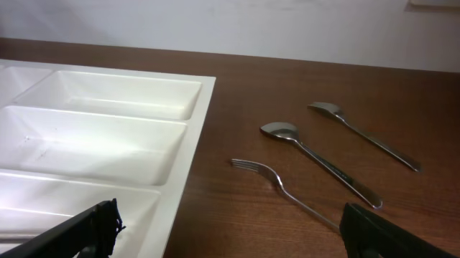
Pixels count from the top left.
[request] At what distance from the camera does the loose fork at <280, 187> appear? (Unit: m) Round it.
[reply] Depth: 0.28m.
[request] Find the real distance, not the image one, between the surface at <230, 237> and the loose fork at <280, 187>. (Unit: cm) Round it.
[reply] 9cm
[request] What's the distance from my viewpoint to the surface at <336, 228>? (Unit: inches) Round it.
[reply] 10in from the camera.
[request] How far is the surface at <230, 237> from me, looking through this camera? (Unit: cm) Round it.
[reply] It's about 24cm away.
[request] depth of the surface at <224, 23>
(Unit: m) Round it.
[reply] Close to 0.55m.
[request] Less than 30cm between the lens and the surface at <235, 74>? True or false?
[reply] False.
